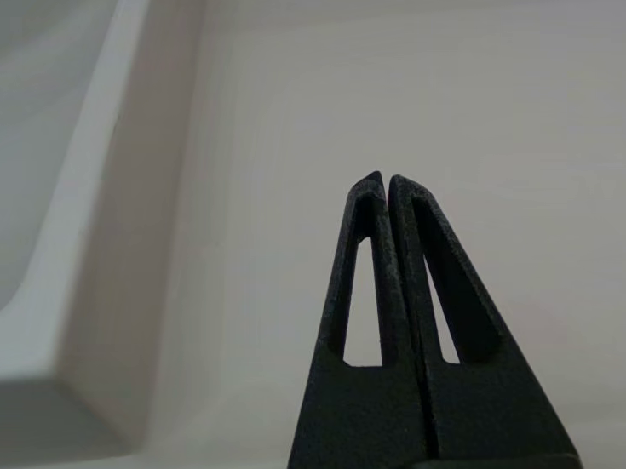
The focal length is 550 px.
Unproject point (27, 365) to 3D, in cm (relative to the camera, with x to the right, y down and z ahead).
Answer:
(-7.4, 3.4, 15.0)

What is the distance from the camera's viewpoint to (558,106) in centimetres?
25.9

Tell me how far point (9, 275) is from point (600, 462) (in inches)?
10.28

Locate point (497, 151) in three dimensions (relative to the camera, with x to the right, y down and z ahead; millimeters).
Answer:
(86, -39, 248)

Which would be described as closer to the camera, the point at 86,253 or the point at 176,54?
the point at 86,253

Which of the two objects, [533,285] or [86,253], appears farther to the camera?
[533,285]

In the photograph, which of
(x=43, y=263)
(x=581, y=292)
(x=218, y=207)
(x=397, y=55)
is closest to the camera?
(x=43, y=263)

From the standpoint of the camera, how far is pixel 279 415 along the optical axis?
19.1 cm

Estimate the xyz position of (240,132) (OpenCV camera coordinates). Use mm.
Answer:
(-36, -51, 276)

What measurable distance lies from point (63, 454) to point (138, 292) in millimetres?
58

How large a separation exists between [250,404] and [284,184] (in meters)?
0.101

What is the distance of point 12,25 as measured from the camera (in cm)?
38.8

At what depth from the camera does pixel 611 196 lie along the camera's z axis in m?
0.225

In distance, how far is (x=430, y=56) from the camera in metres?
0.294

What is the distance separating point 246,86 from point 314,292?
0.440ft

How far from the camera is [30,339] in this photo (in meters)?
0.154

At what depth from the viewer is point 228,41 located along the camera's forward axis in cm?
32.3

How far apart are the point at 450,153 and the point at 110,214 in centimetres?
14.8

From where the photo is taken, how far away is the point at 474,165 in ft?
0.802

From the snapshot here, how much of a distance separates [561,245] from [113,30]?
206 mm

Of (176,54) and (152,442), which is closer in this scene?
(152,442)

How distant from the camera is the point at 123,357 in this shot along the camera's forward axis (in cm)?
18.7

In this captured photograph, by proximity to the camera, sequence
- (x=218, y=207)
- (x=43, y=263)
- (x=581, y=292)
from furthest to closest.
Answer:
(x=218, y=207), (x=581, y=292), (x=43, y=263)
